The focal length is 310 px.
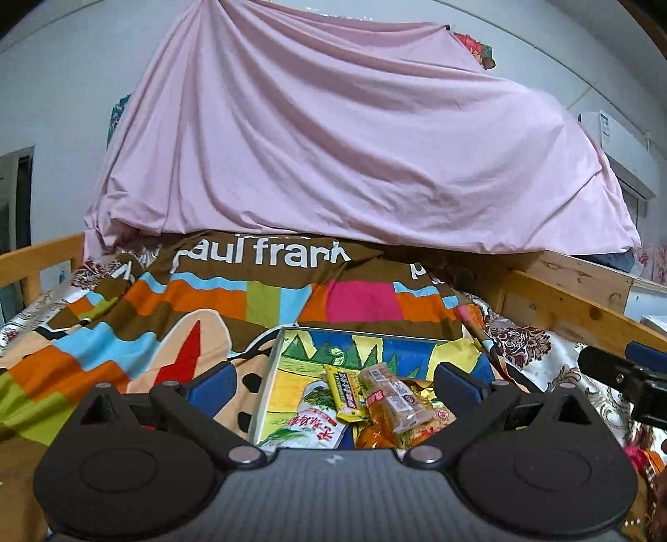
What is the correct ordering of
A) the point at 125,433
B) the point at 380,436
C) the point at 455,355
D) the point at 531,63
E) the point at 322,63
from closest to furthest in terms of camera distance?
1. the point at 125,433
2. the point at 380,436
3. the point at 455,355
4. the point at 322,63
5. the point at 531,63

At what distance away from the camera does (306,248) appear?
638 mm

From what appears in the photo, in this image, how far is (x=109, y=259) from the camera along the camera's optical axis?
0.627 m

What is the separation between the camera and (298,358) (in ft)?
1.639

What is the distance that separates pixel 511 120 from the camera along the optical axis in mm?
589

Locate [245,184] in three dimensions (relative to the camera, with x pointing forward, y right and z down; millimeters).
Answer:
(720, -226, -264)

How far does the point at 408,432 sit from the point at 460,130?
0.655 metres

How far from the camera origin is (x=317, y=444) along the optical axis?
32.2 cm

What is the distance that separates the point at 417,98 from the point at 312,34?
1.221 feet

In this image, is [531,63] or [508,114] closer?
[508,114]

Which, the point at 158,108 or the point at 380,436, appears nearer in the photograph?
the point at 380,436

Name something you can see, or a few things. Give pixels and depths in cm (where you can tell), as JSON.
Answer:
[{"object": "bright patterned bedspread", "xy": [167, 309], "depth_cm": 45.9}, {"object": "colourful printed tray", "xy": [288, 346], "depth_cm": 51.7}, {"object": "yellow bar", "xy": [344, 394], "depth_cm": 40.3}, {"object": "pink sheet", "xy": [334, 146], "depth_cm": 68.4}, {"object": "clear-wrapped brown bar", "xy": [392, 396]}]

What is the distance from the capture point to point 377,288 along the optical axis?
0.604 meters

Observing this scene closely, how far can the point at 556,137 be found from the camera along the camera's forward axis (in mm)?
581

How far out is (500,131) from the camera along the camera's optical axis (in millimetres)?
599

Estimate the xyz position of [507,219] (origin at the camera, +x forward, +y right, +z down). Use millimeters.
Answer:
(642, 410, -169)

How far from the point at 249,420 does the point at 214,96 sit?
2.807 ft

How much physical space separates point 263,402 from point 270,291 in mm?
225
